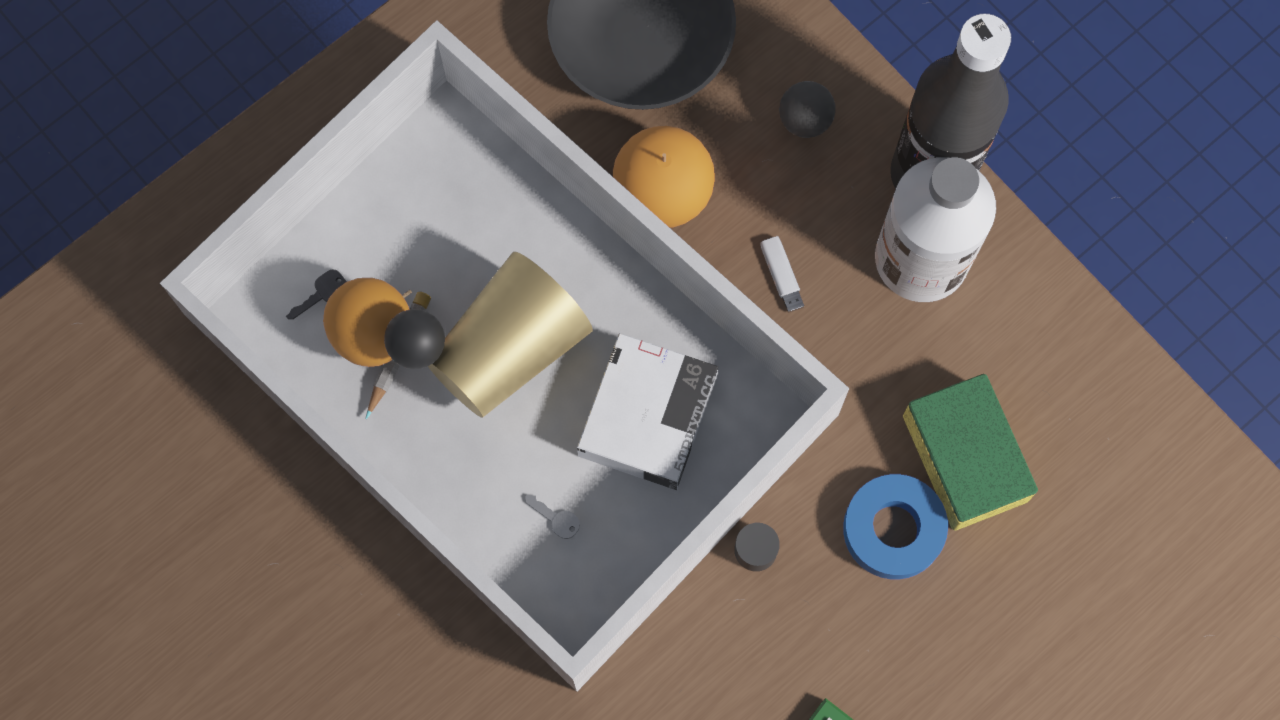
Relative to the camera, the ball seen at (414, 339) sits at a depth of 1.31 m.
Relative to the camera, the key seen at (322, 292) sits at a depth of 1.41 m.
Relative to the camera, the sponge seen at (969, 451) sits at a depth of 1.35 m.
